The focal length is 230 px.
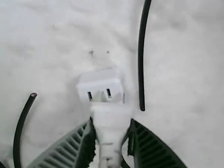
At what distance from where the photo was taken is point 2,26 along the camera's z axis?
0.521ft

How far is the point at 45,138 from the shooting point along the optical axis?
19.4cm

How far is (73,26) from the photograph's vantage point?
0.521ft

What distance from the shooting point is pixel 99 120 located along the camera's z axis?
124 mm

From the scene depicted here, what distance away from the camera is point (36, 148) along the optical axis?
0.198 meters

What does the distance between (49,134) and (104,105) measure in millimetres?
86

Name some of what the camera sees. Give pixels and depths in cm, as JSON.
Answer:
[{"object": "white two-prong plug", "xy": [107, 117], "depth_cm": 12.5}, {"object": "small white outlet socket", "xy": [100, 87], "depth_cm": 16.0}]

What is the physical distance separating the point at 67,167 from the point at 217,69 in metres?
0.129

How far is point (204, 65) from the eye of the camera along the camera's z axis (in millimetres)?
168

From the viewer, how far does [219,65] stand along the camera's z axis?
168mm

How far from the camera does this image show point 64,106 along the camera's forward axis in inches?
7.19

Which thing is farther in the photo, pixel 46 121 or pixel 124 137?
pixel 46 121

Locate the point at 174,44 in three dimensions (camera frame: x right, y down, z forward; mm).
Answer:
(44, -28, 163)

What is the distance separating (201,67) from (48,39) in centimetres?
11.1

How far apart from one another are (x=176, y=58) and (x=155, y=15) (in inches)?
1.36

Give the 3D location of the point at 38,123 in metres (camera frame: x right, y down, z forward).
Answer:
(-0.060, 0.032, 0.189)

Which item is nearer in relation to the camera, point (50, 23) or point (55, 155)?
point (55, 155)

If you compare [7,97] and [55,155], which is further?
[7,97]
